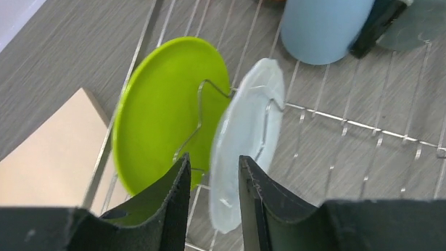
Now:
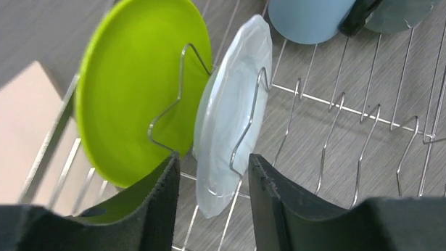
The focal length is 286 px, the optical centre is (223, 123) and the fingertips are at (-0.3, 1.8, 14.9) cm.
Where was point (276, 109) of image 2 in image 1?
[292, 122]
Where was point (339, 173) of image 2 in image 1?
[353, 182]
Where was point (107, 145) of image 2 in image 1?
[139, 173]
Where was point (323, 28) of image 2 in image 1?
[331, 51]
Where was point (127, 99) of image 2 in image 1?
[154, 134]
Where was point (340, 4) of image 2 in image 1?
[346, 33]
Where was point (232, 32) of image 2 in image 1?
[250, 48]
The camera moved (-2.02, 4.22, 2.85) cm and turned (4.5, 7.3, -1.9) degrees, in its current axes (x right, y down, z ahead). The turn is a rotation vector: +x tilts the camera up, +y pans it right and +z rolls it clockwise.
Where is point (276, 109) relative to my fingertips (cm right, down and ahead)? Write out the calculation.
Match in image 1: (292, 122)
Lens distortion: small
With the camera's turn undone = (292, 122) rotated by (-4.5, -7.3, 1.9) degrees = (254, 146)
Shift in y = 146 - 109 = 37 px
Pixels from centre = 146 - 123 = 23 px
Depth = (focal length * move down - pixels from centre * move ahead) / shift = (286 * 4.22 - 23 * 2.85) / 37 = (1206.92 - 65.55) / 37 = 1141.37 / 37 = 30.8 cm
Right of the camera = (x - centre x) * depth / focal length = (276 - 223) * 30.8 / 286 = 5.7 cm
Down from the camera = (y - centre y) * depth / focal length = (109 - 123) * 30.8 / 286 = -1.5 cm
From the fingertips = (right, down, depth) - fingertips = (5.7, -1.5, 30.8) - (-0.3, 1.8, 14.9) = (6.0, -3.3, 15.9) cm
Between the fingers? no
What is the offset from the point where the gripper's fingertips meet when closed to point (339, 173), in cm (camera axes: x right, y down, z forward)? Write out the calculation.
Match in image 1: (353, 182)
Lens distortion: small
With the camera's turn undone = (353, 182) rotated by (-4.5, -7.3, 1.9) degrees = (311, 206)
Shift in y = 206 - 173 = 33 px
Pixels from centre = 206 - 123 = 83 px
Depth = (focal length * move down - pixels from centre * move ahead) / shift = (286 * 4.22 - 83 * 2.85) / 33 = (1206.92 - 236.55) / 33 = 970.37 / 33 = 29.4 cm
Right of the camera = (x - centre x) * depth / focal length = (339 - 223) * 29.4 / 286 = 11.9 cm
Down from the camera = (y - centre y) * depth / focal length = (173 - 123) * 29.4 / 286 = 5.1 cm
From the fingertips = (right, down, depth) - fingertips = (11.9, 5.1, 29.4) - (-0.3, 1.8, 14.9) = (12.2, 3.3, 14.5) cm
Between the fingers? no
